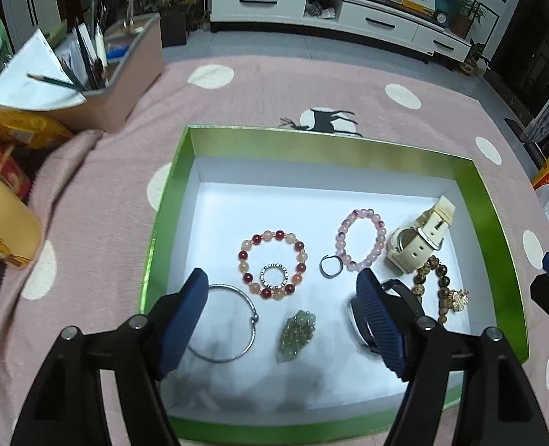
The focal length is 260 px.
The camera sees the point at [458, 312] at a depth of 0.197 m.
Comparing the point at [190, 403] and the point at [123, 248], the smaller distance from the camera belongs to the point at [190, 403].
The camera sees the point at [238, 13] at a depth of 1.196 m.
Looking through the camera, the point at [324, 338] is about 0.184 m away.
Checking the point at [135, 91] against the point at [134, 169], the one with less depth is the point at [134, 169].
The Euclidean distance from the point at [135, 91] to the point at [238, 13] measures 1.450 m.
